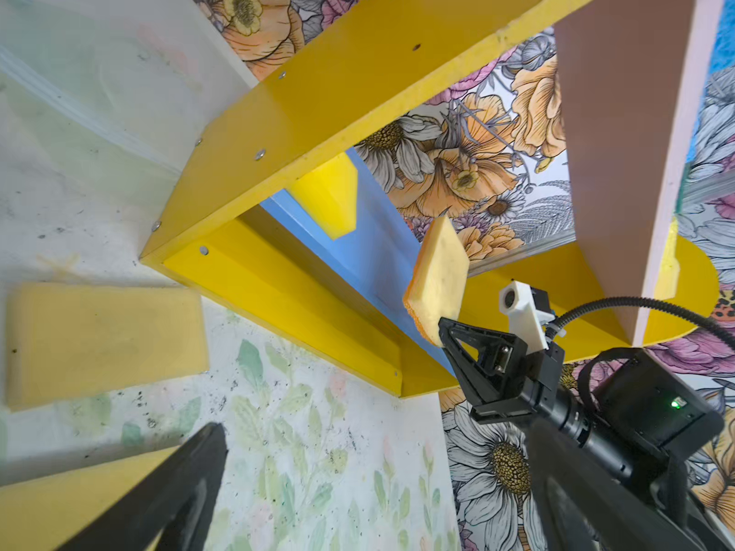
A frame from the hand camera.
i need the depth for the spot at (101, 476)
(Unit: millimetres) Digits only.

202

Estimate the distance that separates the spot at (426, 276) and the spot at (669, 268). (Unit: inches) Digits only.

10.3

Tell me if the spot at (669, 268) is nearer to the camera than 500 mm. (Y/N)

Y

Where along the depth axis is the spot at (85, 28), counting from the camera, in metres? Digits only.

0.295

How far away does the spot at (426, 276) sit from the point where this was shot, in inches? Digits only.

11.2

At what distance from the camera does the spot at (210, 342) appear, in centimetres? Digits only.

31.2

